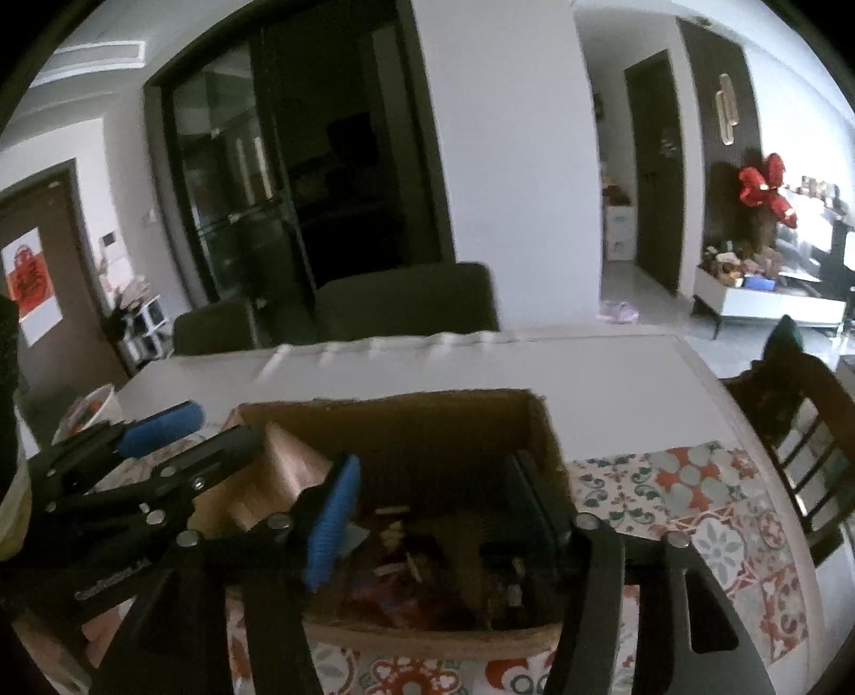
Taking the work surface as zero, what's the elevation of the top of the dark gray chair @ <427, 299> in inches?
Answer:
3.9 inches
